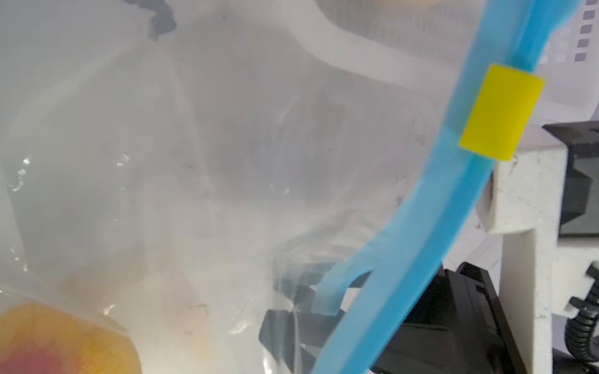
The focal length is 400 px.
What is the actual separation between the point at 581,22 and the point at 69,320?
1.442ft

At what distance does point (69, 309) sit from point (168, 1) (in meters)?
0.162

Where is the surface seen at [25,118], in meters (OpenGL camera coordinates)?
(-0.126, 0.028, -0.189)

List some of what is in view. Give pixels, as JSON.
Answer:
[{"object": "light-blue zipper", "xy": [390, 265]}]

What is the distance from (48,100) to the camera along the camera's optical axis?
0.639ft

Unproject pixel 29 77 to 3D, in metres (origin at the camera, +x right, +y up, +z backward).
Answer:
(-0.123, 0.045, -0.190)

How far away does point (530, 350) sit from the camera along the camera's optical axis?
14.4 cm

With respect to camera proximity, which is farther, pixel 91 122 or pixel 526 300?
pixel 91 122

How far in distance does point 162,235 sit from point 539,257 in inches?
7.48

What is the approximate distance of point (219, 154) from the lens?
25.3 cm

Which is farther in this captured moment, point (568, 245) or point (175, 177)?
point (175, 177)

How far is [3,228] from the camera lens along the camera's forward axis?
7.28 inches

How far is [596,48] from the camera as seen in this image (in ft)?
1.159

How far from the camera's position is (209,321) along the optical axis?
0.258 metres

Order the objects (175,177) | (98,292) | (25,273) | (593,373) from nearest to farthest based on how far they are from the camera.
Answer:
(593,373)
(25,273)
(98,292)
(175,177)

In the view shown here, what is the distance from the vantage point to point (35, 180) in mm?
192

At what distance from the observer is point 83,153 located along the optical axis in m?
0.205
